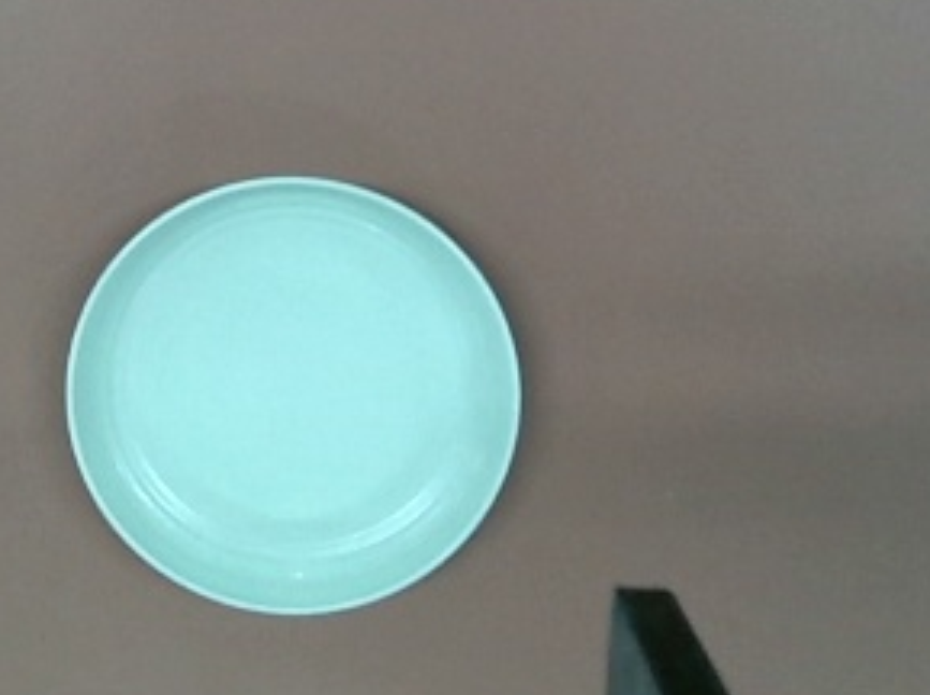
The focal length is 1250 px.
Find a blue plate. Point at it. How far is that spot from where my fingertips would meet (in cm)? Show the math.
Where the fingertips would meet: at (254, 616), depth ≈ 16.4 cm
Blue plate: at (297, 374), depth ≈ 56.2 cm
Forward = object depth - fingertip depth = 56.2 - 16.4 = 39.8 cm
Right of the fingertips ≈ -0.7 cm
Down from the fingertips ≈ 3.6 cm
Distance = sqrt(forward^2 + right^2 + down^2) = sqrt(39.8^2 + (-0.7)^2 + 3.6^2) = 40.0 cm
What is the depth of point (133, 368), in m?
0.561
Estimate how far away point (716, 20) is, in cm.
54.0
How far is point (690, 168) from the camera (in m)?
0.549
